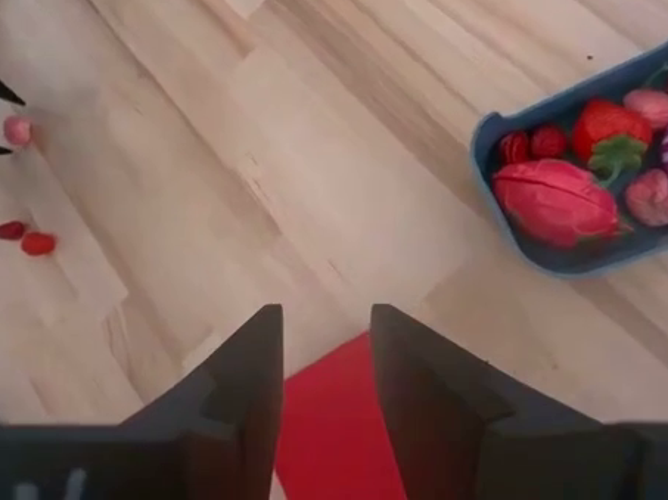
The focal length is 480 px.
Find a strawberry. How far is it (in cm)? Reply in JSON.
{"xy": [614, 124], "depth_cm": 26.8}
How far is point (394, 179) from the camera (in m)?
0.347
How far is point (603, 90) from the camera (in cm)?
28.6
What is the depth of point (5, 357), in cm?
46.3
